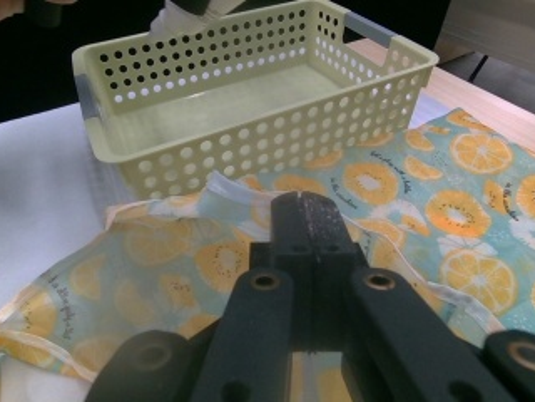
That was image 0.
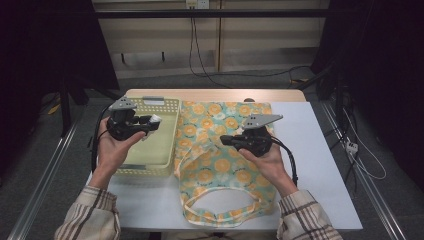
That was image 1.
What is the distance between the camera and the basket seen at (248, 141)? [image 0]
~0.278 m
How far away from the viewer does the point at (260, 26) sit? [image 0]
~0.434 m
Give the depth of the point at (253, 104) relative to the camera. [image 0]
~0.428 m
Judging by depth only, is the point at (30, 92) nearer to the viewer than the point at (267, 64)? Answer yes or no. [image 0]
no
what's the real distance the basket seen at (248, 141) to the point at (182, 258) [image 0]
~0.100 m
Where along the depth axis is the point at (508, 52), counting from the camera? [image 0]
~1.353 m
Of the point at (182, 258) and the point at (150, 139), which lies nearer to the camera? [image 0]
the point at (182, 258)
